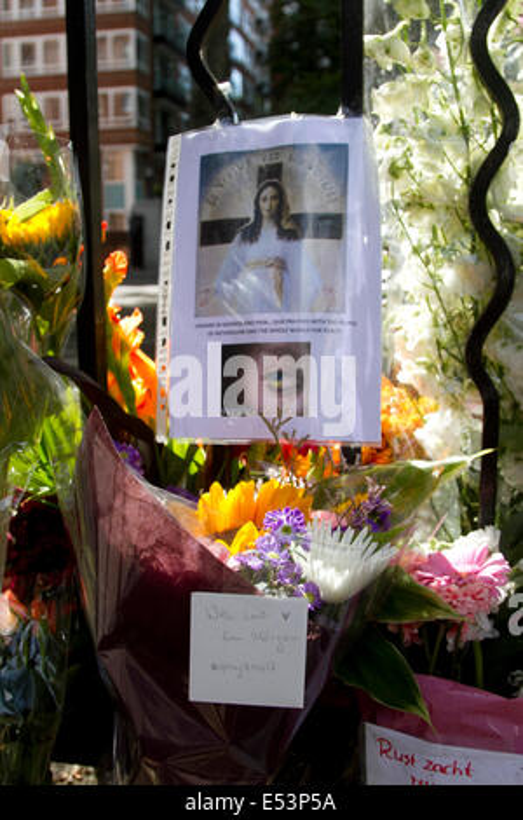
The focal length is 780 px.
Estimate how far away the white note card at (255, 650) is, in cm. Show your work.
Edge pixels: (188, 650), (307, 650)
True size ≈ 10.1 cm
Size in pixels = 307 - 188 = 119 px
Depth = focal length * true size / size in pixels = 780 * 10.1 / 119 = 66.2 cm
